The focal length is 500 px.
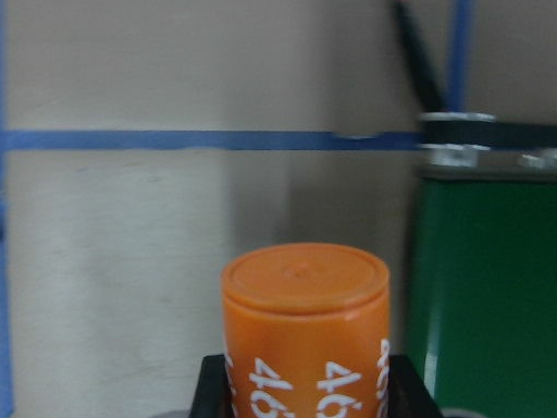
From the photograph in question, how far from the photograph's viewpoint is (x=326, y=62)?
0.261 meters

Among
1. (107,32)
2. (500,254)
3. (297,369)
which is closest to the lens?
(297,369)

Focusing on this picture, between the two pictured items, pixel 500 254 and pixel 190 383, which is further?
pixel 190 383

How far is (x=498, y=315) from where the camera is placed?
23.2cm

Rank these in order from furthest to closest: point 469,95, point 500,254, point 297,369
point 469,95, point 500,254, point 297,369

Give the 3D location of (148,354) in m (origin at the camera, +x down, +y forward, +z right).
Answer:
(0.079, 0.274, -0.071)

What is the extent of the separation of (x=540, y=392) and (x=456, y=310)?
0.167 ft

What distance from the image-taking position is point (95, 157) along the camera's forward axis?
257 millimetres

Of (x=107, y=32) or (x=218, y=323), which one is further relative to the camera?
(x=218, y=323)

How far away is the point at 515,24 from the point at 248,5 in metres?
0.140

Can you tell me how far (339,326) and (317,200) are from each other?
0.147 meters

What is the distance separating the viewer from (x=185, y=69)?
0.255 meters

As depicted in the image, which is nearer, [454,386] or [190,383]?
[454,386]

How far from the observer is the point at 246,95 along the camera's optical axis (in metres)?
0.260

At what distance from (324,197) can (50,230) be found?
0.145 meters

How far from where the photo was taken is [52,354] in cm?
26.9

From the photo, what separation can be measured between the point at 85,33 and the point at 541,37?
0.237m

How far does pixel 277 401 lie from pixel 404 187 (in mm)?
169

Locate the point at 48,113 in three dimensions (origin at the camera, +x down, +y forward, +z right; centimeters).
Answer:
(-4.8, 25.2, -11.7)

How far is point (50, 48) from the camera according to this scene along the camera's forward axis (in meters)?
0.248

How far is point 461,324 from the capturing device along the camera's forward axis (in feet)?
0.773

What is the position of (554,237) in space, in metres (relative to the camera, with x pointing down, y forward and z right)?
(0.013, 0.224, 0.121)

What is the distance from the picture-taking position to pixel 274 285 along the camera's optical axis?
0.448ft
